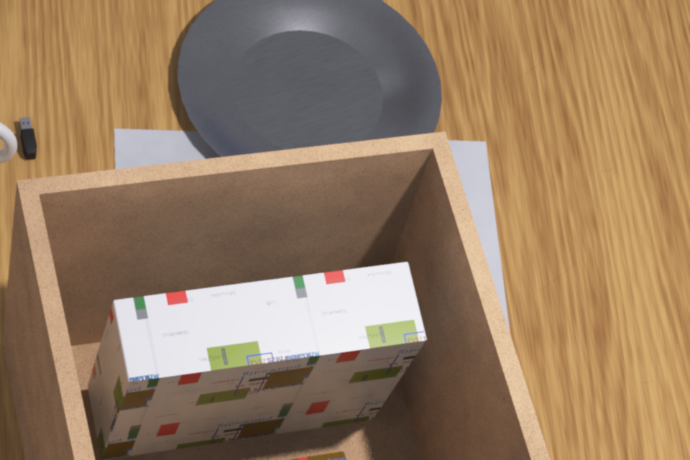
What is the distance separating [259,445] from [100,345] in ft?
0.53

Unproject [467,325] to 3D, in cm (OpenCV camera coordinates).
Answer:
(8.3, 6.5, 154.8)

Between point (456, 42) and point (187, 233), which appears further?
point (456, 42)

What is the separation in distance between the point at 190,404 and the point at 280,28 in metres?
0.43

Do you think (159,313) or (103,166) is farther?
(103,166)

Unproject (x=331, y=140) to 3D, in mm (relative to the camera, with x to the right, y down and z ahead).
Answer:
(-11, -72, 1829)

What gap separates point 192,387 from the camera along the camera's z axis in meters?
1.53

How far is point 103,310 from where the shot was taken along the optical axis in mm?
1656

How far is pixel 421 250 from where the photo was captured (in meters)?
1.63

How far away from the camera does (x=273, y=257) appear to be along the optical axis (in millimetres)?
1651

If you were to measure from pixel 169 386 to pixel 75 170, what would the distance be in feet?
1.02

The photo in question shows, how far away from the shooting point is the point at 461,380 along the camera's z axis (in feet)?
5.17

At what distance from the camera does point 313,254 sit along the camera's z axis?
1661 millimetres

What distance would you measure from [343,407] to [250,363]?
6.24 inches

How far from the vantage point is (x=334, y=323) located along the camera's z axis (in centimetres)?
154.0

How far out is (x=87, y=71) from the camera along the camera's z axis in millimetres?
1829

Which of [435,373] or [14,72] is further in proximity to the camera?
[14,72]
